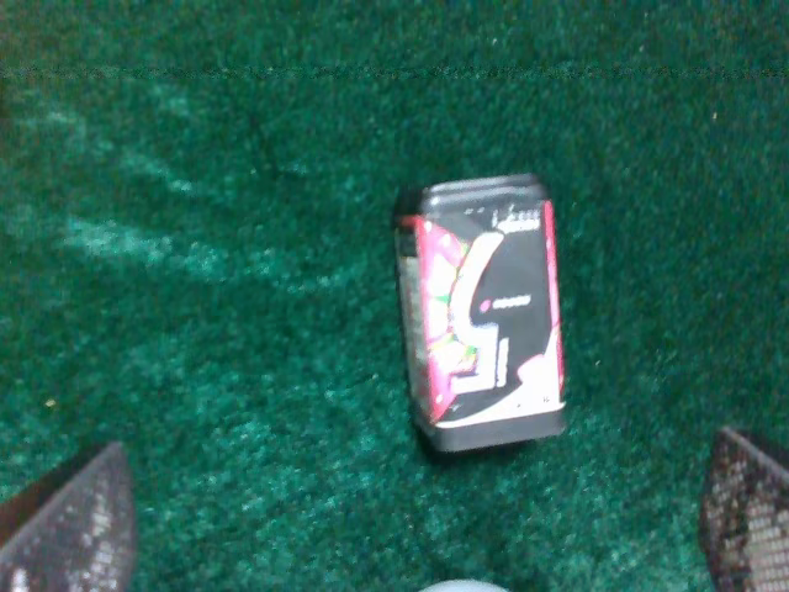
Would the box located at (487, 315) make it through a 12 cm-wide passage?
yes
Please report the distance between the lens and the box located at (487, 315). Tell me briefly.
The box located at (487, 315) is at a depth of 21.6 cm.
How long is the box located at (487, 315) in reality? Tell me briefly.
The longest measurement of the box located at (487, 315) is around 7.9 cm.
